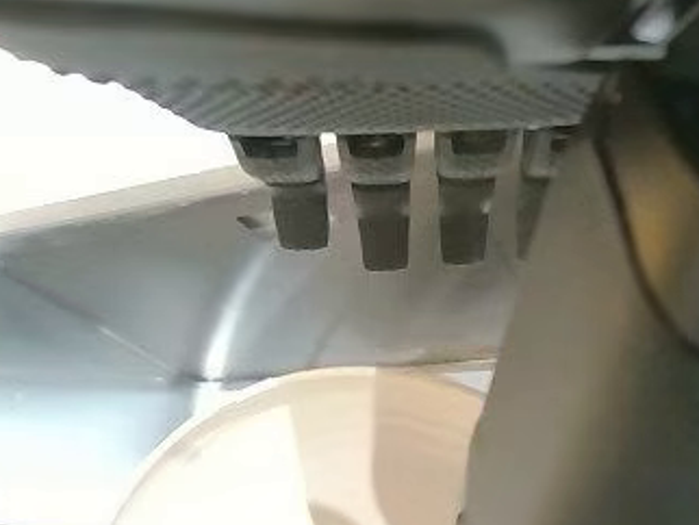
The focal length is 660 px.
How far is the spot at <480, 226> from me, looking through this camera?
14.8 cm
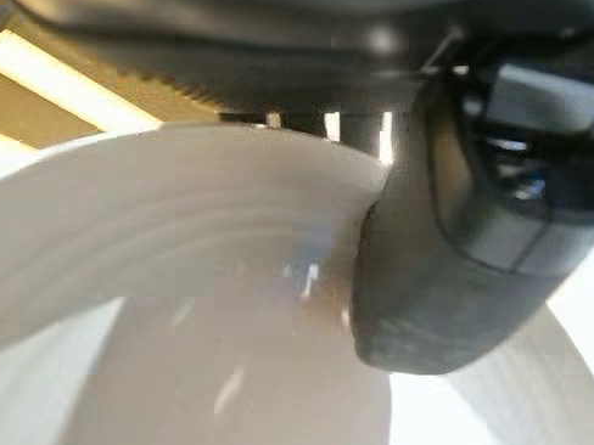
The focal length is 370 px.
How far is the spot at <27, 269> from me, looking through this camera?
11.2 cm
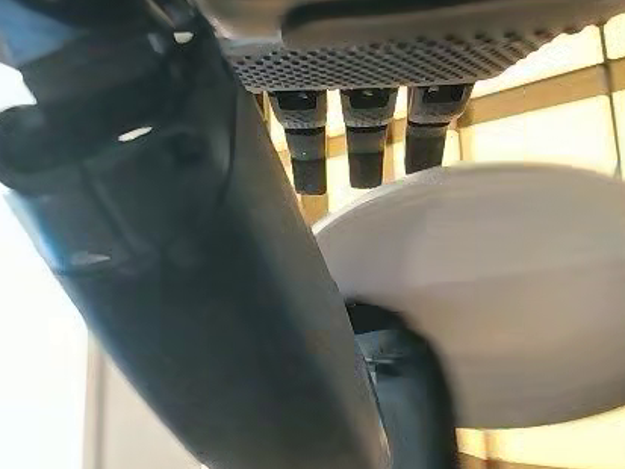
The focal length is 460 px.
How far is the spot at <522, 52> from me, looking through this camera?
7.5 cm
